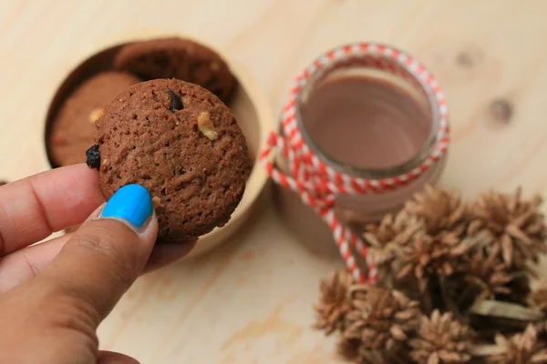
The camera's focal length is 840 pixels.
I'm trying to figure out if the brown cookie located at (174, 154) or the glass jar located at (358, 139) is closer to the camera. Which? Tell me briefly. The brown cookie is in front.
How wide is the brown cookie located at (174, 154) from the gripper's point of view? Tell me briefly. The brown cookie located at (174, 154): about 5.3 centimetres.
Estimate the wooden bowl located at (240, 106)'s real width, not how big it looks in the image. Tell me briefly. 9.4 centimetres wide.
From this photo, how wide is the jar rim located at (389, 66)? Tell me briefly. That'd be about 6.5 centimetres.
open gripper how much for the glass jar located at (358, 139)? Tell me briefly. Best guess: 6.9 centimetres.
Please give distance of the brown cookie located at (174, 154) from the wooden bowl located at (240, 106). Tell me briefly. Straight line: 9.3 centimetres.
What's the depth of the wooden bowl located at (240, 106) in this frame? Tell me briefly. 36.2 centimetres or so.
